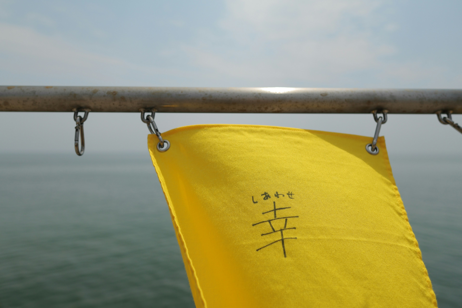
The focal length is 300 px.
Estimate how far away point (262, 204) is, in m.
0.403
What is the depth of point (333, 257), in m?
0.381
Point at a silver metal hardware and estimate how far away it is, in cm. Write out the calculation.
Location: (80, 130)
Opposite edges: (79, 155), (84, 109)
Size in pixels = sqrt((84 - 79)**2 + (155 - 109)**2) = 46 px
True size ~ 7.3 cm
Distance from the camera = focal length * true size / size in pixels = 300 * 7.3 / 46 = 47.6 cm
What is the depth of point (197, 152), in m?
0.453
